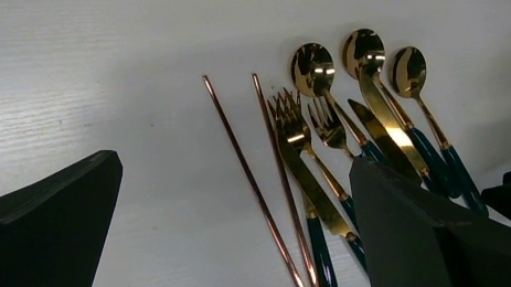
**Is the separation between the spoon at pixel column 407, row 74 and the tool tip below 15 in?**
yes

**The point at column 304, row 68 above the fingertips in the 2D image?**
yes

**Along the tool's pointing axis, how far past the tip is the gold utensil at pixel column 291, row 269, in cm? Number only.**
4.7

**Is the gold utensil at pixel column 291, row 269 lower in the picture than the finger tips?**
yes

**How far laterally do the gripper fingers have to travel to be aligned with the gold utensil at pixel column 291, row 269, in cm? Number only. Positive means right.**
+4.1

